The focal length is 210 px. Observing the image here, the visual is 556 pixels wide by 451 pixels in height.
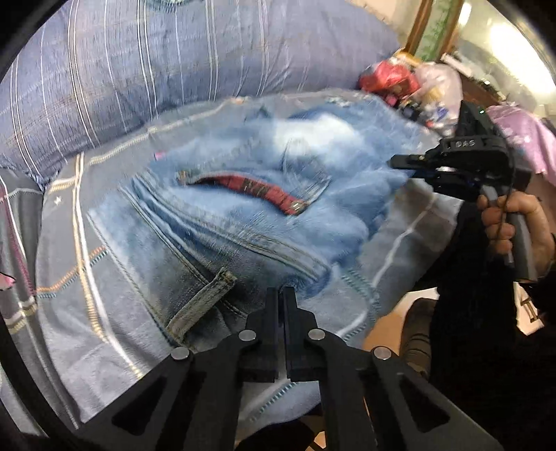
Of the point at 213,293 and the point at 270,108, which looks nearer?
the point at 213,293

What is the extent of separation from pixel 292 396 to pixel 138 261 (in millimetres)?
164

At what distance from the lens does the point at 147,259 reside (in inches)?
5.93

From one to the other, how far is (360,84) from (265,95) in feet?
1.647

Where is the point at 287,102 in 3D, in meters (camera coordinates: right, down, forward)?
(0.022, -0.293, 0.394)

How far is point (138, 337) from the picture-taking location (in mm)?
133

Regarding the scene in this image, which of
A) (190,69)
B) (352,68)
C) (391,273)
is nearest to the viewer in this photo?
(391,273)

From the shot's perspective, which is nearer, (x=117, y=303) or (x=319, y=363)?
(x=319, y=363)

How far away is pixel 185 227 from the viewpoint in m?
0.151

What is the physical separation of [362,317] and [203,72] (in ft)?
1.711

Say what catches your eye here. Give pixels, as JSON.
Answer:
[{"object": "striped bedsheet", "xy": [70, 264]}, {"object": "jeans", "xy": [243, 194]}, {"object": "big blue striped pillow", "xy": [139, 76]}]

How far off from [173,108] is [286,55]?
1.121 ft

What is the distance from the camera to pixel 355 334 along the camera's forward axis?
0.178 meters

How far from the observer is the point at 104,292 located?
150 mm

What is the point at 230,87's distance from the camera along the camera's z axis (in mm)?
407

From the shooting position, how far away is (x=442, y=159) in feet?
0.513

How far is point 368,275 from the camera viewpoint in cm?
20.7

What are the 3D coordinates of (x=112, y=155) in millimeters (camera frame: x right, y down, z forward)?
(-274, -139, 259)
